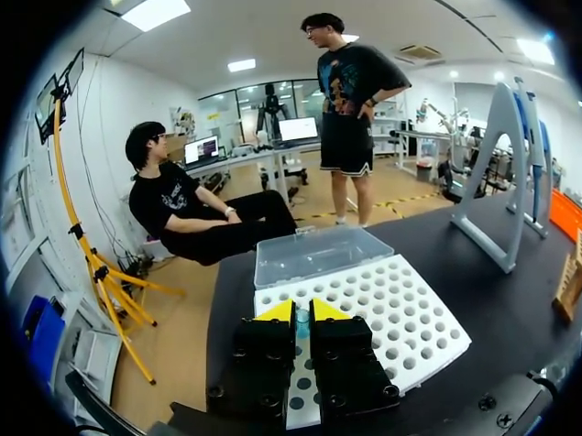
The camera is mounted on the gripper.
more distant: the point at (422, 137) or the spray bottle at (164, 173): Not in frame
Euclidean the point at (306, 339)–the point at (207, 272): 1.55 metres
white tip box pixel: (393, 314)
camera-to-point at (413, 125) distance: 4.02 metres
